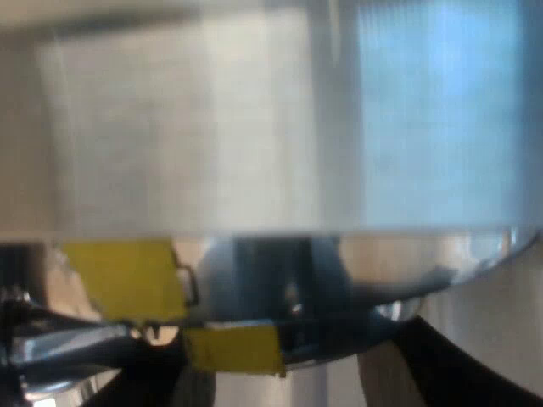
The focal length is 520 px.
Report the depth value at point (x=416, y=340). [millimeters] roughly 91 millimeters
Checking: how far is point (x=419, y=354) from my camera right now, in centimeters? roughly 8.8 centimeters
